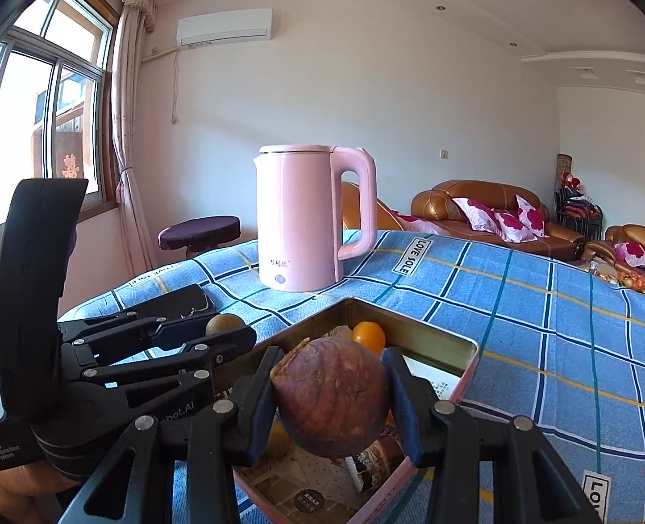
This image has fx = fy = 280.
From pixel (323, 92), how far is pixel (477, 354)?
[A] 20415 mm
[B] 10022 mm
[C] 2415 mm
[D] 4920 mm
-> C
Which is the more distant of pixel (483, 257) and pixel (461, 207)?
[A] pixel (461, 207)
[B] pixel (483, 257)
-> A
Tell me how far into the scene pixel (477, 354) sits, measured from the camera.
[A] 184 mm
[B] 130 mm
[C] 259 mm
-> A
